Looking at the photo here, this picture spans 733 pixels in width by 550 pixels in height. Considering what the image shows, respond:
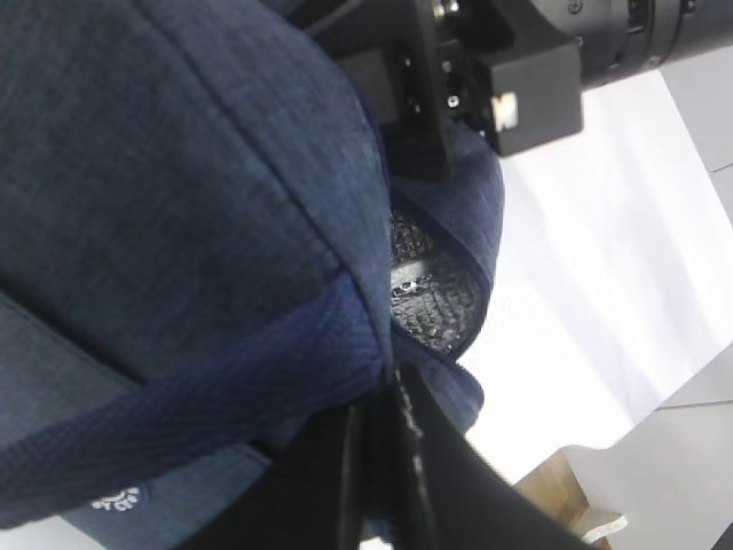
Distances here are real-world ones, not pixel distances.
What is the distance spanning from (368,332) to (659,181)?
0.56 metres

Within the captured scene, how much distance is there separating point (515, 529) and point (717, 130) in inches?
30.48

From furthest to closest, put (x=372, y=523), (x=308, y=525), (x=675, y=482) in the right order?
(x=675, y=482), (x=372, y=523), (x=308, y=525)

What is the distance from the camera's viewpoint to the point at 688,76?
0.69m

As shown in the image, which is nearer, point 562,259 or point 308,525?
point 308,525

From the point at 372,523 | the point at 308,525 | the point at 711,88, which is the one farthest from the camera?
the point at 711,88

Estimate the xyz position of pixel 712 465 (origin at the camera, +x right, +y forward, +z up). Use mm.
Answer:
(722, 1184, -436)

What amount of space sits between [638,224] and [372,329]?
492mm

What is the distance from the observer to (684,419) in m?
1.20

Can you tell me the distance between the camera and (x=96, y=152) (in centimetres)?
10.4

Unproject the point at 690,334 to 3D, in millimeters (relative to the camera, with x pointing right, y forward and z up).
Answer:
(295, 518, -70)

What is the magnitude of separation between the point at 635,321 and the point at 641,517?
3.722 ft

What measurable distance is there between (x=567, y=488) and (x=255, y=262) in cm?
156.6

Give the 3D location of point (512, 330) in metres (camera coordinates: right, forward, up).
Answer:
(0.102, 0.394, -0.052)

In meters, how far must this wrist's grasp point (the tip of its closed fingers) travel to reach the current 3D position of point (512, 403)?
0.28

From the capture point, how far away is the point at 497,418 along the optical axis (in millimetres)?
366

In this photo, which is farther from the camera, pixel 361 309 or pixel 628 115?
pixel 628 115

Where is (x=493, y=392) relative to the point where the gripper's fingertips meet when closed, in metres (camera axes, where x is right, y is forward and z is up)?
(0.080, 0.249, -0.053)

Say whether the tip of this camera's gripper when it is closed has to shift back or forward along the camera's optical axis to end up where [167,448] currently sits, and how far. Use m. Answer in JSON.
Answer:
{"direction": "back", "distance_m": 0.028}

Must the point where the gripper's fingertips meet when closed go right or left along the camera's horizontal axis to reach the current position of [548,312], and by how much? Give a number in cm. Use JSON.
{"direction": "right", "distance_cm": 13.3}

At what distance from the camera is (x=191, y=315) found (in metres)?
0.11

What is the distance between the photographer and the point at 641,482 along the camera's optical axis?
132.8 cm

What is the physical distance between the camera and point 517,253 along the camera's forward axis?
1.379 feet

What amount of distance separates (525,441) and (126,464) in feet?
1.08

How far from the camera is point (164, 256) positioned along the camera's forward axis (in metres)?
0.11

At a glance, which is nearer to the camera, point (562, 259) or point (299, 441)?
point (299, 441)

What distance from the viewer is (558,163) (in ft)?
1.59
